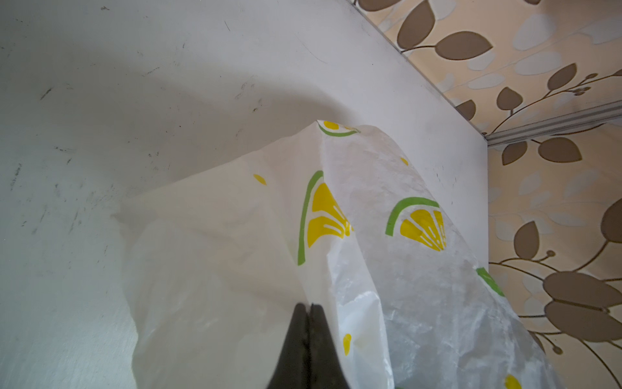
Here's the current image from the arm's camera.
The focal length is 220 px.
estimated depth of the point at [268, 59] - 29.9 cm.
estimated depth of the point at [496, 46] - 47.1 cm.
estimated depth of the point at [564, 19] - 40.3 cm.
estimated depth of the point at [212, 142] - 25.0 cm.
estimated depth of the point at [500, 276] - 68.7 cm.
